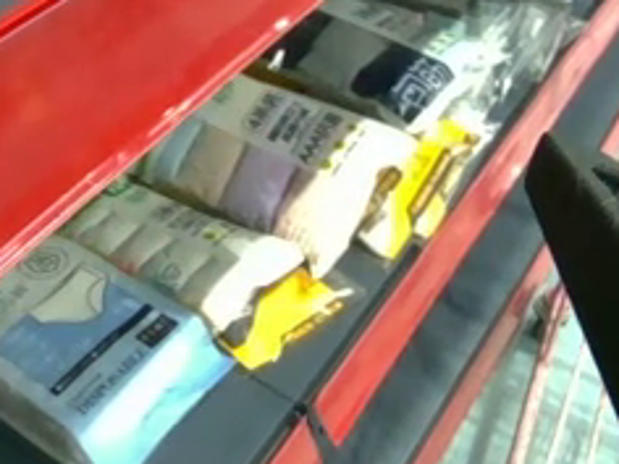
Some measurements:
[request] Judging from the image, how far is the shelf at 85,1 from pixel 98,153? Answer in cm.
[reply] The estimated distance from pixel 98,153 to the shelf at 85,1 is 3.1 centimeters.
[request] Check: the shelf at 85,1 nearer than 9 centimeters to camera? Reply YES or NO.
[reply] NO
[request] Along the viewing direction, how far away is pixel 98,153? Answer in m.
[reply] In this image, the depth of pixel 98,153 is roughly 0.175 meters.
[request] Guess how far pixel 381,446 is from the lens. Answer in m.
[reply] The distance from the camera to pixel 381,446 is 1.028 meters.
